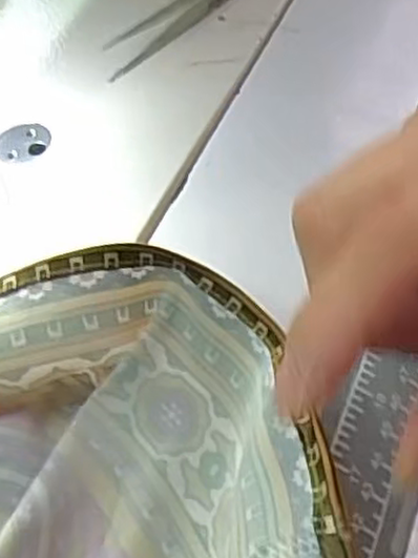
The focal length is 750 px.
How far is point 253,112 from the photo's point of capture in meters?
0.313

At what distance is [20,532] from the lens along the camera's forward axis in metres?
0.210

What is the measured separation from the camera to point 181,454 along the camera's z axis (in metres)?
0.226

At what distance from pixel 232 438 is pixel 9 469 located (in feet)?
0.216

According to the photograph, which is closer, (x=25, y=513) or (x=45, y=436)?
(x=25, y=513)

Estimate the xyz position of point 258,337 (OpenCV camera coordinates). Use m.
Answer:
(0.015, 0.017, 0.221)

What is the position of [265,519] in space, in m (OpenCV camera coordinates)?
(0.013, 0.054, 0.175)

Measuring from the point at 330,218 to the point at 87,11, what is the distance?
0.238 meters

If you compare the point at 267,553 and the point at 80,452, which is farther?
the point at 80,452

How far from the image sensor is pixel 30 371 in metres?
0.228

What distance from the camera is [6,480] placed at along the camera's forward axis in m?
0.228

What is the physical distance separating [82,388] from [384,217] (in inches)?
5.16

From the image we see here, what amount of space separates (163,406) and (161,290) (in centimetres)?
3.5

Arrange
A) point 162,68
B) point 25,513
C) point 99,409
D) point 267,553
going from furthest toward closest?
point 162,68 → point 99,409 → point 25,513 → point 267,553

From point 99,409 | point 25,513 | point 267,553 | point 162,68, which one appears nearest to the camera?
point 267,553

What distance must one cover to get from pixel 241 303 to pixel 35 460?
77mm

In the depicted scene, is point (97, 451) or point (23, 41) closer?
point (97, 451)

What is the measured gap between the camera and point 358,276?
0.149m

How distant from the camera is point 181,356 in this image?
0.235 metres

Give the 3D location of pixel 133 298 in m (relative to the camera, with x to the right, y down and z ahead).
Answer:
(-0.023, 0.006, 0.237)

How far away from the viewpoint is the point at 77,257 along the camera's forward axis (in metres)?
0.232

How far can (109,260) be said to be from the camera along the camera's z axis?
0.232 m

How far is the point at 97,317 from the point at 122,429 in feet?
0.115
